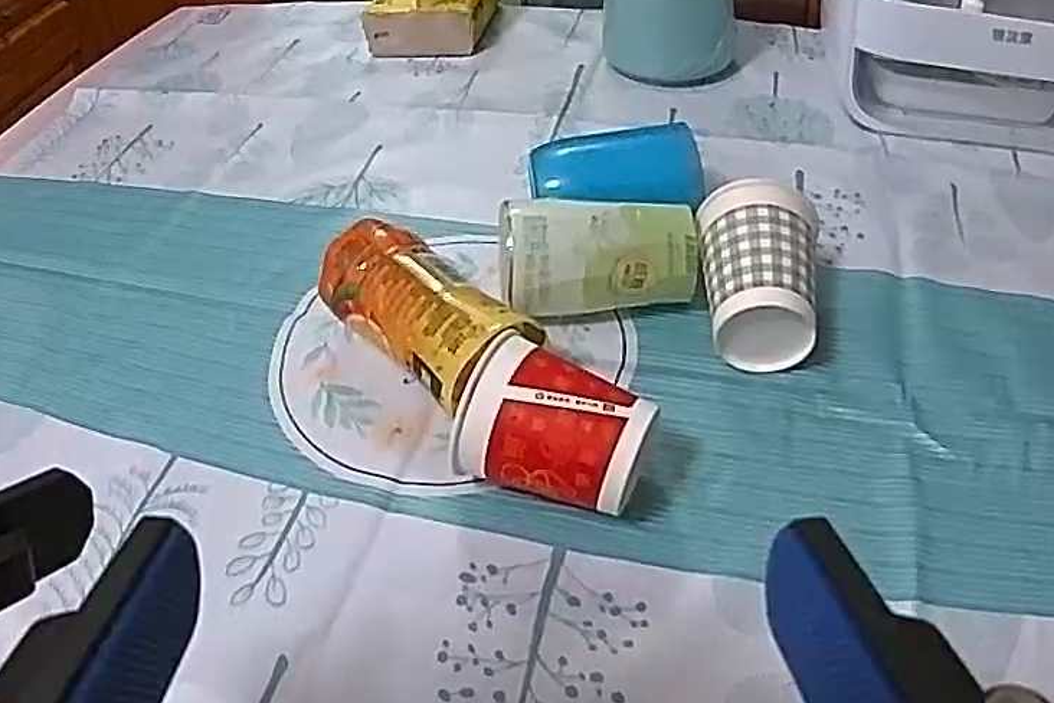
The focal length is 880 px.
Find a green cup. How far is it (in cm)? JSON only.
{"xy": [596, 255], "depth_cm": 46.6}
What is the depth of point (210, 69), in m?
0.83
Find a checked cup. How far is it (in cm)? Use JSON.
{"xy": [756, 271], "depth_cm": 43.2}
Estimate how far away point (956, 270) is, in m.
0.50
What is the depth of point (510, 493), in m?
0.41
